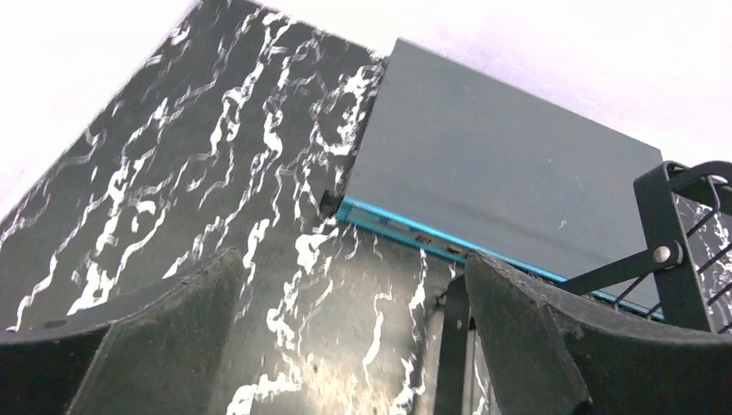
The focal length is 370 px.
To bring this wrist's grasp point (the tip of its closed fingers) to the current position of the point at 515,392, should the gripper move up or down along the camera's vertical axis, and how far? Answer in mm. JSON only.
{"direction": "down", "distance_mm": 33}

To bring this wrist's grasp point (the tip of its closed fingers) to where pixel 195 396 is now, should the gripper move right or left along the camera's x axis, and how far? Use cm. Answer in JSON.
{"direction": "left", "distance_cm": 4.5}

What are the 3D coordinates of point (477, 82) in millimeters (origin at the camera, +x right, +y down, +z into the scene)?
(166, -180, 522)

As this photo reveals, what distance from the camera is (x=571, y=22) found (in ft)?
1.62

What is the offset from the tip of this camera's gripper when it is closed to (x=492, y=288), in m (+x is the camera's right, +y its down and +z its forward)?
(0.045, 0.007, -0.029)

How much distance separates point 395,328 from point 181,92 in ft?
1.18

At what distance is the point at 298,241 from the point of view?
0.38 meters

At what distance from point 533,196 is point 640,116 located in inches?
11.81

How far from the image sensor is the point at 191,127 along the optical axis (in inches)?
16.36

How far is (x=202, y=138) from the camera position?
1.353ft

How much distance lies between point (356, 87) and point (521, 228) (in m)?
0.28

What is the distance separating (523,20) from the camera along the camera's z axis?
506 mm

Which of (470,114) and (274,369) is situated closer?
(274,369)

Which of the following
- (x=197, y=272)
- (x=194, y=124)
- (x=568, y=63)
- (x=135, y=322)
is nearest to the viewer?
(x=135, y=322)

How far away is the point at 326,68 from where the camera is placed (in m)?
0.52

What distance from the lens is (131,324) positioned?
0.08 meters

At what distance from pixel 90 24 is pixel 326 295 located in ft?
1.12

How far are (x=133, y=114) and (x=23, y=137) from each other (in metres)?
0.11

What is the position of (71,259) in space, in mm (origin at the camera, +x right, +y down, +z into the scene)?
(-250, 42, 320)

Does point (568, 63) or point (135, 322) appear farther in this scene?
point (568, 63)

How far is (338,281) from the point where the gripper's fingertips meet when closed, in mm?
233

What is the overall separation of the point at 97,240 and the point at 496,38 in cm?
55.4

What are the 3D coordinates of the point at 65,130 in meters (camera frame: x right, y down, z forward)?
(-0.287, -0.078, 0.359)

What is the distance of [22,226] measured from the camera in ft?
1.06

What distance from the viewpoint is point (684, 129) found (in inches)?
22.70

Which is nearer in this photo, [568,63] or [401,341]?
[401,341]

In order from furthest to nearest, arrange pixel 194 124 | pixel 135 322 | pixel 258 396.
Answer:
pixel 194 124 > pixel 258 396 > pixel 135 322
